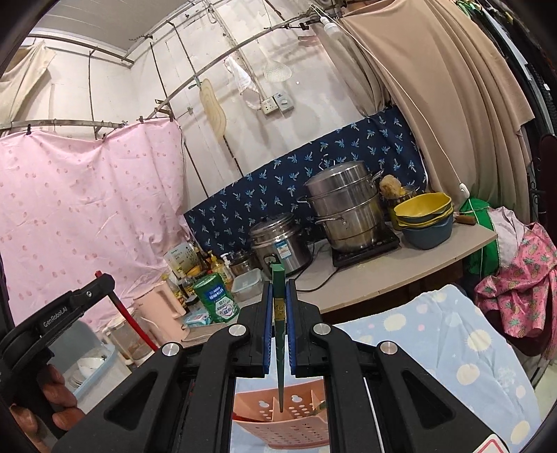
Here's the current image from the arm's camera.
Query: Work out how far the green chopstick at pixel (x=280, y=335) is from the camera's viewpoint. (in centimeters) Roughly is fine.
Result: 12 centimeters, roughly.
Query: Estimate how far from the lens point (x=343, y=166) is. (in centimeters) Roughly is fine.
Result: Somewhere near 76 centimeters.
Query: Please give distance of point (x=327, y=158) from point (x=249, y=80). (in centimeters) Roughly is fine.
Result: About 57 centimeters, straight-line.
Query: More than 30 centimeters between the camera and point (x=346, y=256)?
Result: yes
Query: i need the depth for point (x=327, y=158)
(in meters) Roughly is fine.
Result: It's about 1.05 meters away.
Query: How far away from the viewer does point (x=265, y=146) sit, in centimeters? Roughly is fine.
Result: It's 121 centimeters away.
